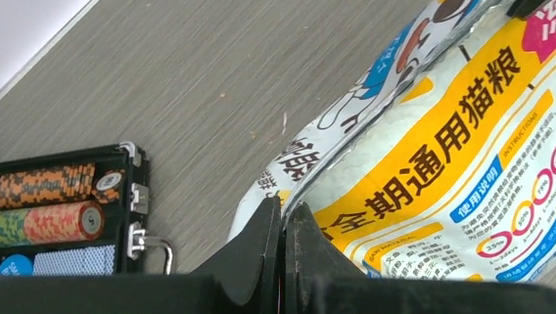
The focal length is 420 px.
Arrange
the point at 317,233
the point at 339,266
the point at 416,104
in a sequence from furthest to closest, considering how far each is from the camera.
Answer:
the point at 416,104 → the point at 317,233 → the point at 339,266

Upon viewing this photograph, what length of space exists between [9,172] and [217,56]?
0.269 m

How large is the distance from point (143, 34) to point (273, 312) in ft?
1.661

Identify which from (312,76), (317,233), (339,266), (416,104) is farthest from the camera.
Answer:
(312,76)

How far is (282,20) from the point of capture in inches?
18.72

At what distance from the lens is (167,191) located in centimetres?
45.1

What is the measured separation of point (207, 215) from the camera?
429 millimetres

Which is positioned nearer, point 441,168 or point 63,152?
point 441,168

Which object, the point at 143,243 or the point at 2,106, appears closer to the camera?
the point at 143,243

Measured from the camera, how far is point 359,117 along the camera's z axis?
14.9 centimetres

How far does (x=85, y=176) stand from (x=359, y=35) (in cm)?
32.0

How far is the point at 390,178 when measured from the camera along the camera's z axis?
0.154 metres

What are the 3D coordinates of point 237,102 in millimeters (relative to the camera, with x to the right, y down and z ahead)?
(-44, -59, 460)

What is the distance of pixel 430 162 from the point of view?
0.159 metres

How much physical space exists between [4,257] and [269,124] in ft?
1.085

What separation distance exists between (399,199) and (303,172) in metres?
0.040

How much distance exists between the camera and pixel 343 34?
447mm

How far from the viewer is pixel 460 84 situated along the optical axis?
155 millimetres

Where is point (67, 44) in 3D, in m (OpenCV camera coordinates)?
(-0.279, -0.149, 0.562)

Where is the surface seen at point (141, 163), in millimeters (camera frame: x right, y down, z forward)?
(-141, 7, 441)

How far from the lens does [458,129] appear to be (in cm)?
16.0

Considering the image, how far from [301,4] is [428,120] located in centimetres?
35.9

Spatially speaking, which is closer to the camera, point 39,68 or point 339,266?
point 339,266
